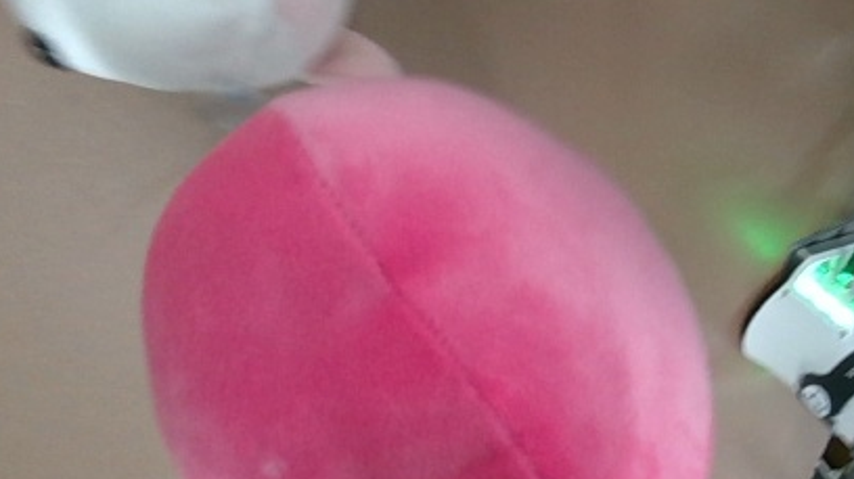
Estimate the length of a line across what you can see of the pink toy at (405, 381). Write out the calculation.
Actual span ≈ 12.5 cm
Edges: (155, 390), (706, 371)
Apparent span = sqrt((706 - 155)^2 + (390 - 371)^2) = 551 px
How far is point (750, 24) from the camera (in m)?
0.603
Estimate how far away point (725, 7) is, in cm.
58.1
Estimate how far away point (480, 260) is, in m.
0.170
